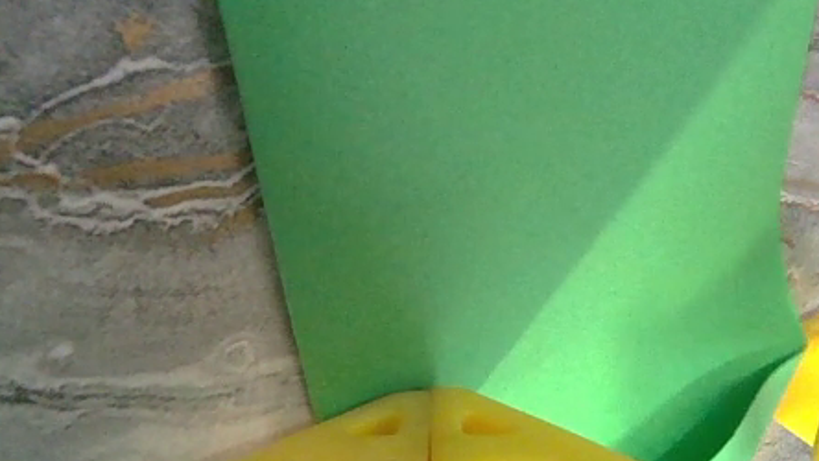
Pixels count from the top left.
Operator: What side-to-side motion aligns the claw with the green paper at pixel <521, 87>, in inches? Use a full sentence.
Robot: Taken left-right from the claw, the green paper at pixel <521, 87> is located 0.4 inches right.
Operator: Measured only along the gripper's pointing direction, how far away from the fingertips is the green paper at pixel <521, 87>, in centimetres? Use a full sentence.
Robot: For the fingertips to be even with the green paper at pixel <521, 87>, the arm must advance 0.9 centimetres.
